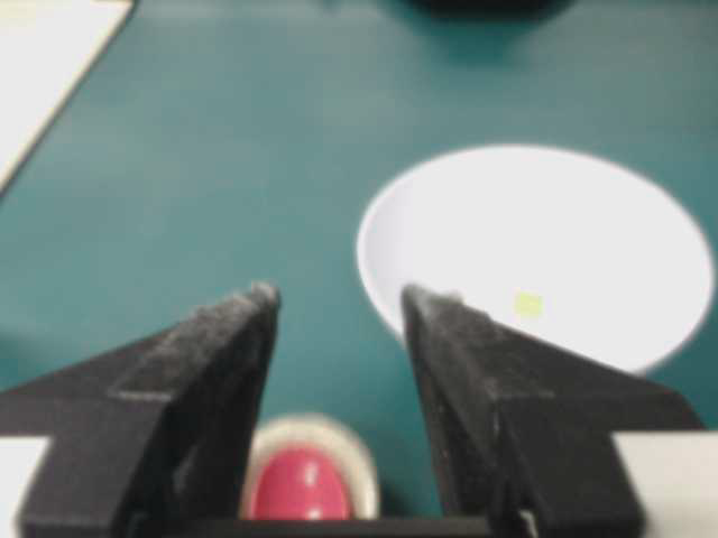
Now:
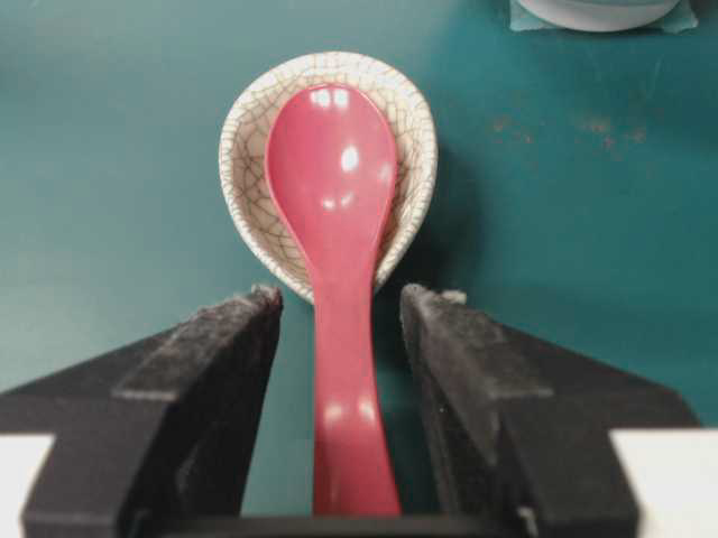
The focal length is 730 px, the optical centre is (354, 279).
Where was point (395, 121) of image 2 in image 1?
[348, 483]
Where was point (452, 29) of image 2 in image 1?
[402, 381]
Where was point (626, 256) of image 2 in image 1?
out of view
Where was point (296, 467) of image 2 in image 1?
out of view
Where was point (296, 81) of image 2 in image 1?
[278, 446]
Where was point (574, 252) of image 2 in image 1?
out of view
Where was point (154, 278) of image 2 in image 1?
out of view
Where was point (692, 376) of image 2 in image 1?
out of view
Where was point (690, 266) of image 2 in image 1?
out of view
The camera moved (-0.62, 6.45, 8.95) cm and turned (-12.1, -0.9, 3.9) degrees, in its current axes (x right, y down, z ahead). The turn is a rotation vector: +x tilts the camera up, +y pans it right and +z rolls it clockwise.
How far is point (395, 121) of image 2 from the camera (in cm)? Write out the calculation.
In image 1: (348, 483)
Lens distortion: small
Corrected for the turn = (348, 483) rotated by (12.1, 0.9, -3.9) degrees = (368, 323)
Shift in y = 323 − 121 = 202 px
Pixels from centre = 323 − 279 = 44 px
Depth = (focal length × move down − pixels from centre × move ahead) ÷ shift = (730 × 6.45 − 44 × 8.95) ÷ 202 = (4708.5 − 393.8) ÷ 202 = 4314.7 ÷ 202 = 21.4 cm
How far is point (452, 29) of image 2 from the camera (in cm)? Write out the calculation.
In image 1: (402, 381)
Lens distortion: small
Corrected for the turn = (402, 381) rotated by (12.1, 0.9, -3.9) degrees = (415, 222)
Shift in y = 222 − 29 = 193 px
Pixels from centre = 222 − 279 = -57 px
Depth = (focal length × move down − pixels from centre × move ahead) ÷ shift = (730 × 6.45 − (-57) × 8.95) ÷ 193 = (4708.5 − (-510.15)) ÷ 193 = 5218.65 ÷ 193 = 27.0 cm
